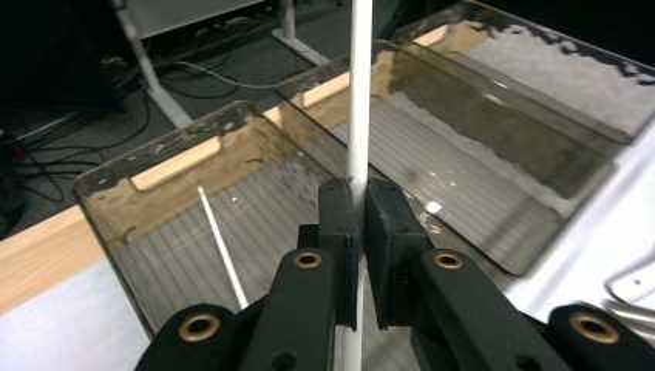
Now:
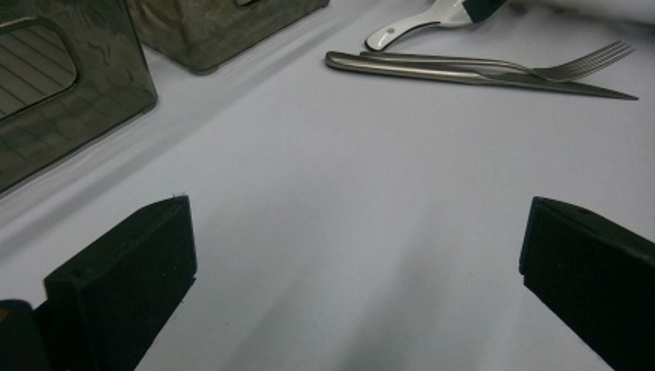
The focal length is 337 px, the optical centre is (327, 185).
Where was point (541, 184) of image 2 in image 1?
out of view
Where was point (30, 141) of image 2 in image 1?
out of view
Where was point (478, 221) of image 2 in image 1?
out of view
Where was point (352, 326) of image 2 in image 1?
out of view
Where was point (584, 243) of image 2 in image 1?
on the gripper
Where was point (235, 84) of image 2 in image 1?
hidden
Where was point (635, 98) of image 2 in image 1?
out of view
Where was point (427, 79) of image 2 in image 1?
out of view
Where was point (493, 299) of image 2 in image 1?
out of view
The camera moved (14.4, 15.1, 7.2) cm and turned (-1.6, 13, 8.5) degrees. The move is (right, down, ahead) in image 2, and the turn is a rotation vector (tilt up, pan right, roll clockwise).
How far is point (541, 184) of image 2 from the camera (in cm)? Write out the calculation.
Same point in image 1: out of view, so can't triangulate
Depth: about 18.8 cm
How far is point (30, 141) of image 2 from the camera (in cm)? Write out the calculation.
Same point in image 1: out of view, so can't triangulate
Depth: about 14.6 cm
